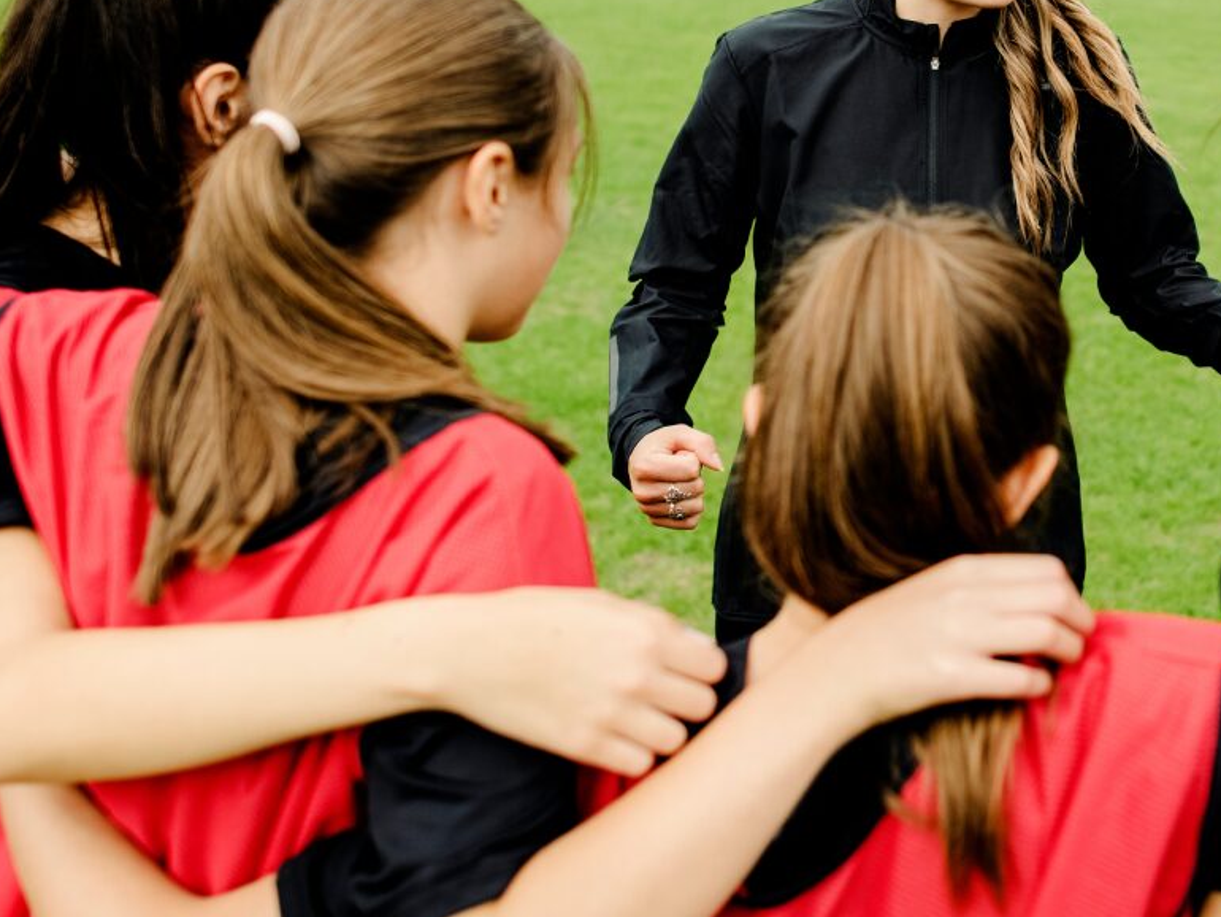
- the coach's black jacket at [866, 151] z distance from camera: 200.9 centimetres
